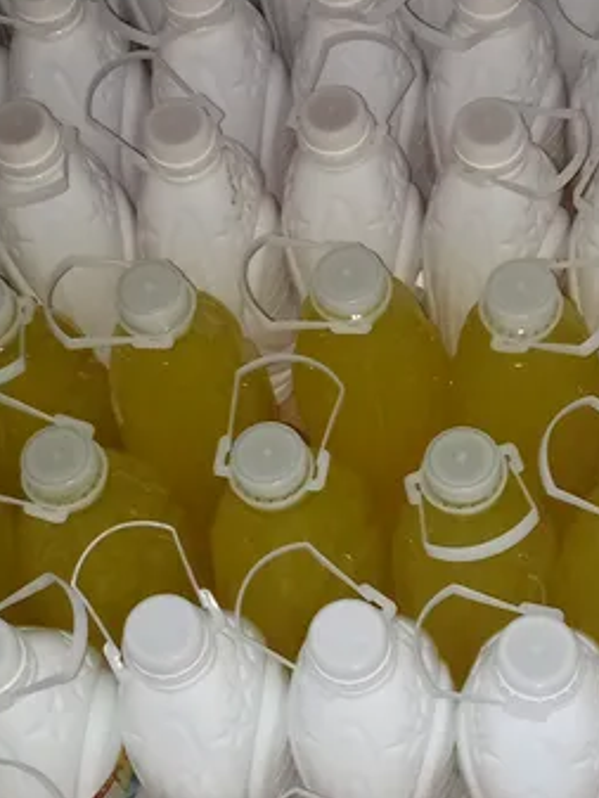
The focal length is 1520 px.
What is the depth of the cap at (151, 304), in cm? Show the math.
Edges: (115, 301), (196, 301)
Physical size ≈ 4.4 cm
Size in pixels = 196 - 115 = 81 px
Depth = focal length * physical size / size in pixels = 1520 * 4.4 / 81 = 82.6 cm
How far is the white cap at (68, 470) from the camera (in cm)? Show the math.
Edges: (19, 465), (107, 465)
Physical size ≈ 4.5 cm
Size in pixels = 107 - 19 = 88 px
Depth = focal length * physical size / size in pixels = 1520 * 4.5 / 88 = 77.7 cm
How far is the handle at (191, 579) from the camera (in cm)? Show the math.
Edges: (75, 561), (122, 658)
Physical size ≈ 5.3 cm
Size in pixels = sqrt((122 - 75)^2 + (658 - 561)^2) = 108 px
Depth = focal length * physical size / size in pixels = 1520 * 5.3 / 108 = 74.6 cm
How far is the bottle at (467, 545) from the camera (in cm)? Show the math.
Edges: (460, 425), (460, 682)
Physical size ≈ 15.2 cm
Size in pixels = 682 - 425 = 257 px
Depth = focal length * physical size / size in pixels = 1520 * 15.2 / 257 = 89.9 cm
